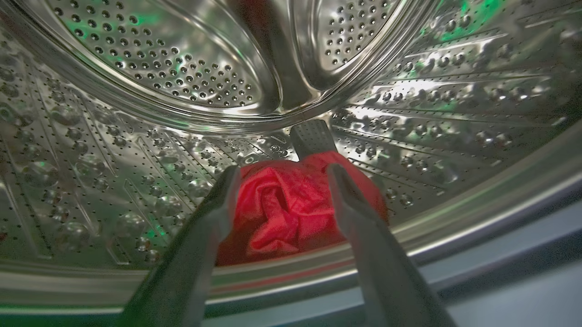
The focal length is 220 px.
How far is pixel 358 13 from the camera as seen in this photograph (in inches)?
12.98

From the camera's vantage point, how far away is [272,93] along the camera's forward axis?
1.313 feet

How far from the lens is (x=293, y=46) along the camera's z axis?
339 mm

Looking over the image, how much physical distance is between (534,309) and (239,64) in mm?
397

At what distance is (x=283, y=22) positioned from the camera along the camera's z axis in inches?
12.16

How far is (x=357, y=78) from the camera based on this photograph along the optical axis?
15.49 inches

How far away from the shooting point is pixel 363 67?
0.385 m

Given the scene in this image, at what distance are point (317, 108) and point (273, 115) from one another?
0.274ft

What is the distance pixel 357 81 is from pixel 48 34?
0.431m

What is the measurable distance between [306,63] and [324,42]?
0.138 feet

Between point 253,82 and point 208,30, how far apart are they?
0.102 metres

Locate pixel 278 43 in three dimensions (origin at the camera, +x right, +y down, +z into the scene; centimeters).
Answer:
(-1.7, -16.9, 33.1)

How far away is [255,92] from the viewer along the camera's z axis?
39.4cm

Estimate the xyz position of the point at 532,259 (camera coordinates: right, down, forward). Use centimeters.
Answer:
(13.5, 5.7, 11.7)

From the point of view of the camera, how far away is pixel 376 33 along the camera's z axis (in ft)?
1.162

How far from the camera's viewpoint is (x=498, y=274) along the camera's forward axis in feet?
0.401

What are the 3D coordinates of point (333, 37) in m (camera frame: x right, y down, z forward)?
(0.069, -0.188, 0.348)
